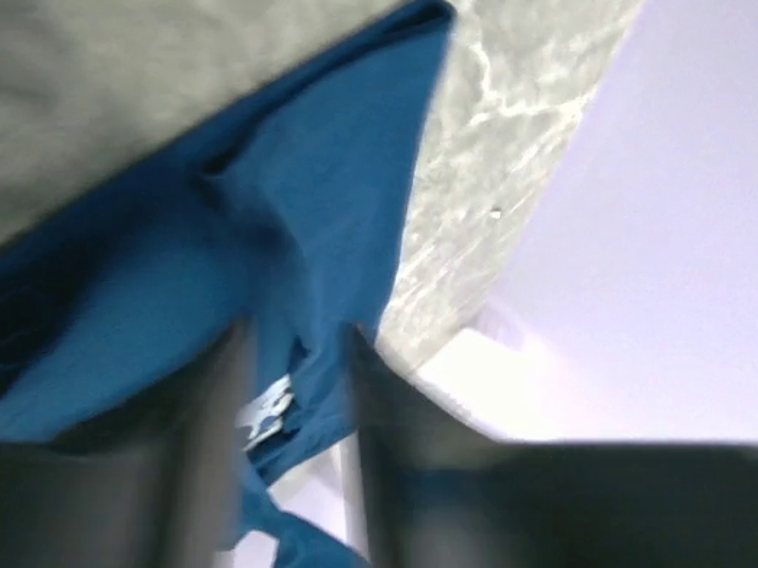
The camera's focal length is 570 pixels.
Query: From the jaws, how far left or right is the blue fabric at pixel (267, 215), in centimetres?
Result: left: 1.4 cm
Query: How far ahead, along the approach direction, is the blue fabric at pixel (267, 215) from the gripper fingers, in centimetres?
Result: approximately 6.8 cm
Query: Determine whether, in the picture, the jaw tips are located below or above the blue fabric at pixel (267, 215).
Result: below
